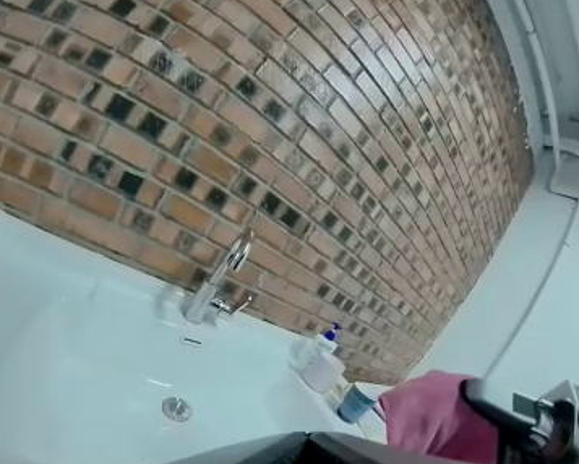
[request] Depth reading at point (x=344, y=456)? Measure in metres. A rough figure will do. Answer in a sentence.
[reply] Point (x=344, y=456) sits 0.06 m from the camera.
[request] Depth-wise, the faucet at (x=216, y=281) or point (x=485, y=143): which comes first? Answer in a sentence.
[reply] Of the faucet at (x=216, y=281) and point (x=485, y=143), nearest the camera position is the faucet at (x=216, y=281).
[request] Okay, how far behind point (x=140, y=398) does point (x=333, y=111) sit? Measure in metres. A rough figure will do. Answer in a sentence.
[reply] The front-to-back separation from point (x=140, y=398) back to point (x=333, y=111) is 0.35 m.
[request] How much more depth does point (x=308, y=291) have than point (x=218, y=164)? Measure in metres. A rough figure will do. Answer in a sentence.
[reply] With point (x=218, y=164) set to zero depth, point (x=308, y=291) sits at 0.19 m.
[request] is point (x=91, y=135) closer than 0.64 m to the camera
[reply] Yes
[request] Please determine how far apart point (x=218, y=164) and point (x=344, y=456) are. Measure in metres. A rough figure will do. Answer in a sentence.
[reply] Measured point to point, point (x=218, y=164) and point (x=344, y=456) are 0.58 m apart.
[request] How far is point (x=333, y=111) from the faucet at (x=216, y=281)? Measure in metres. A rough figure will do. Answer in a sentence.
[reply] The real-world distance between point (x=333, y=111) and the faucet at (x=216, y=281) is approximately 0.51 m.
